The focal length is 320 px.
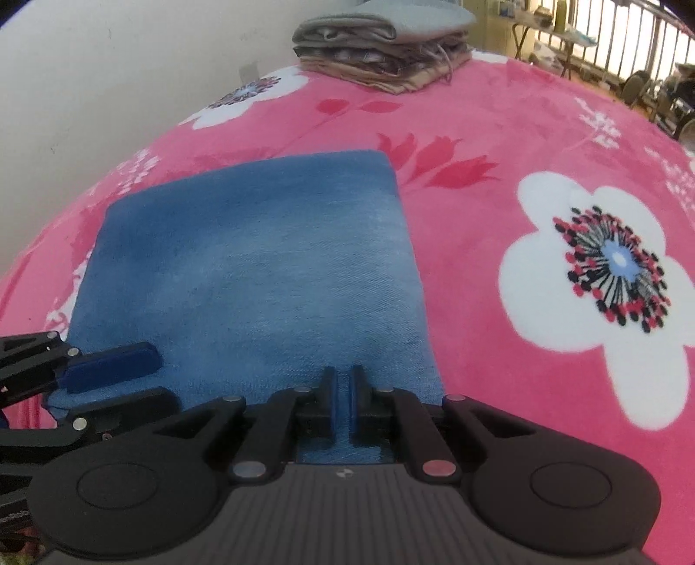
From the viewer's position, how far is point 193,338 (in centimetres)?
15.0

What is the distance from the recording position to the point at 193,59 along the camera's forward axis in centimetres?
86.3

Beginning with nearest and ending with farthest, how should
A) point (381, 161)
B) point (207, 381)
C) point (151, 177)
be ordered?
point (207, 381), point (381, 161), point (151, 177)

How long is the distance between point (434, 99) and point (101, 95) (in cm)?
108.9

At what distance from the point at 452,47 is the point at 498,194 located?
373 millimetres

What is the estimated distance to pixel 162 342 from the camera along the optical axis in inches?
5.83

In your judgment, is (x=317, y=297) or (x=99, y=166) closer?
(x=317, y=297)

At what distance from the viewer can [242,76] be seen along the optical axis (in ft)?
3.465

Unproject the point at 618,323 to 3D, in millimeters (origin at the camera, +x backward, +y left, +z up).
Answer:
(-172, -199, -17)

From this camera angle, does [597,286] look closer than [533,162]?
Yes

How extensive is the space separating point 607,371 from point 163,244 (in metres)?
0.294

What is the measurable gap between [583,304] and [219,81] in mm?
1367

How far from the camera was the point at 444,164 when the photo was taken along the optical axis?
28.3 cm

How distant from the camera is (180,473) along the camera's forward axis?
0.050m

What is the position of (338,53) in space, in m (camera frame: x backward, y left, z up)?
(-0.407, 0.010, 0.390)

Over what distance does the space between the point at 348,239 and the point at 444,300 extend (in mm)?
74

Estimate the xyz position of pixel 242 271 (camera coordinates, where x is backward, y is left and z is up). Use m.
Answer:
(-0.166, 0.054, 0.015)

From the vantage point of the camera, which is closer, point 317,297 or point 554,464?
point 554,464

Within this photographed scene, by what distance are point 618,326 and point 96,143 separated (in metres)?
1.367

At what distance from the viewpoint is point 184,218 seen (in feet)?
0.594

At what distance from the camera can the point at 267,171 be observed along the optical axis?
217 millimetres

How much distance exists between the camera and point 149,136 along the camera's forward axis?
3.093 feet

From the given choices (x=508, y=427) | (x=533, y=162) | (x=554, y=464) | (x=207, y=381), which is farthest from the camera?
(x=533, y=162)
